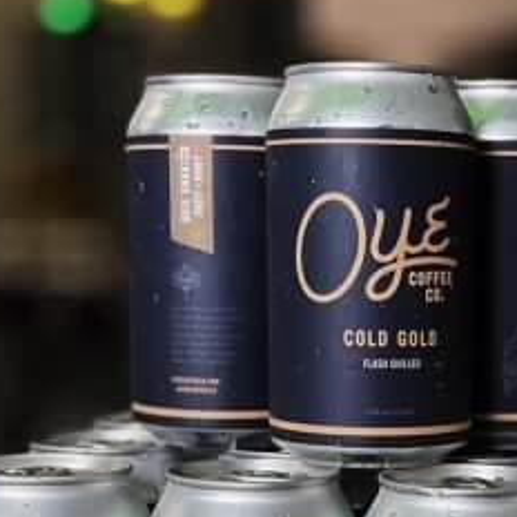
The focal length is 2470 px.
**Checking: how far is the aluminum can @ [371, 259] from my camera right now?
A. 1.193 m
B. 0.708 m**
B. 0.708 m

**How long would a straight line from the aluminum can @ [371, 259] to pixel [402, 286] be?
A. 0.026 m
B. 0.013 m**
B. 0.013 m

**what is distance between pixel [277, 500] and pixel [199, 415]
A. 0.077 m
B. 0.202 m
C. 0.125 m
D. 0.048 m**
A. 0.077 m

**Tell me the distance from the camera to pixel [277, 500].
A. 1.165 m
B. 0.705 m**
B. 0.705 m

**Checking: how far is pixel [402, 286] from my camera right now?
A. 0.713 m
B. 1.458 m
C. 2.084 m
D. 1.020 m**
A. 0.713 m

